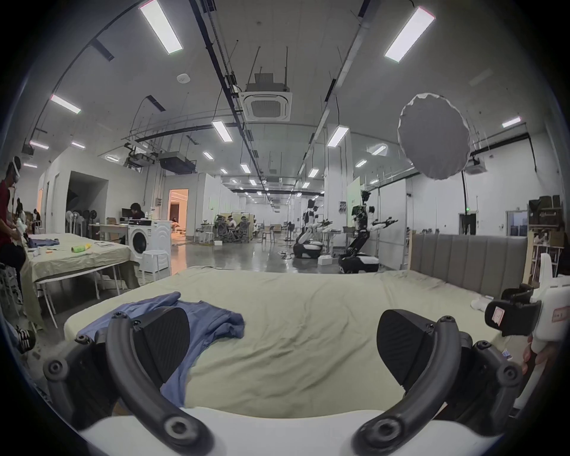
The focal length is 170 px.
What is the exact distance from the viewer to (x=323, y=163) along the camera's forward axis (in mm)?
7604

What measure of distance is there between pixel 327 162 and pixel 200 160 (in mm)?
6519

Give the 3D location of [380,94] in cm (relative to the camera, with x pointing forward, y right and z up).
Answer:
(362.7, 299.4, 424.5)

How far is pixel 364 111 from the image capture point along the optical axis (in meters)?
4.801

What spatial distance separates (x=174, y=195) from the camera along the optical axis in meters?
6.691

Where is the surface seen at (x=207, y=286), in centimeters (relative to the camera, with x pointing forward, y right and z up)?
(85.3, -44.0, -32.7)

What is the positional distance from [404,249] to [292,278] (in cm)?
257.2

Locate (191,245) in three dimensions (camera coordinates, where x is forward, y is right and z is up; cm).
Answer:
(571.6, -351.7, -61.3)

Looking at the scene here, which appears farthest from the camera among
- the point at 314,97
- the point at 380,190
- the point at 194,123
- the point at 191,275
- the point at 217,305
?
the point at 194,123

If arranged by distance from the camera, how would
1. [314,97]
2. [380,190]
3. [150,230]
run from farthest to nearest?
1. [314,97]
2. [380,190]
3. [150,230]

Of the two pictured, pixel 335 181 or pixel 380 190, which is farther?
pixel 335 181

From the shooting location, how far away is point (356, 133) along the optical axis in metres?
6.591

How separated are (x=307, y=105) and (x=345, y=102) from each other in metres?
1.375

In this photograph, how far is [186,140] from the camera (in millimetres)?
6742

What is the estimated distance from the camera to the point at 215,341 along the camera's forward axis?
407 millimetres

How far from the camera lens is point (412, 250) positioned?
1284mm

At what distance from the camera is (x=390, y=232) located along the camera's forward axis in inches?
120.08

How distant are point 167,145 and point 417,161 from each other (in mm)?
8993

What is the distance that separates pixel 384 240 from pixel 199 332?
3.772 meters

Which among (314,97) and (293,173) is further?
(293,173)

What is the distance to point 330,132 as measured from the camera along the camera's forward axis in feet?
20.854

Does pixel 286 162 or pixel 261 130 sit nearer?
pixel 261 130

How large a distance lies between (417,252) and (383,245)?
2350 millimetres
